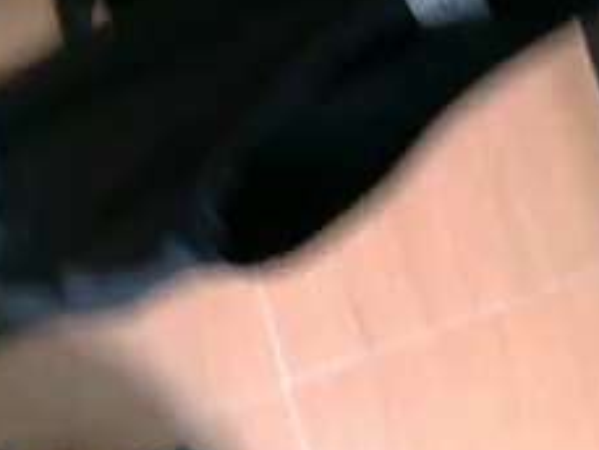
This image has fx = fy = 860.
The camera sees pixel (589, 412) at a depth of 158 cm.
In the real scene, pixel (370, 294) and pixel (513, 325) are separated by 29 cm, point to point.
distance from pixel (574, 302) to pixel (187, 354) is roughly 75 cm
Pixel (370, 294) lies at roughly 143 cm from the camera.
The camera is separated from pixel (537, 333) by 156 cm.
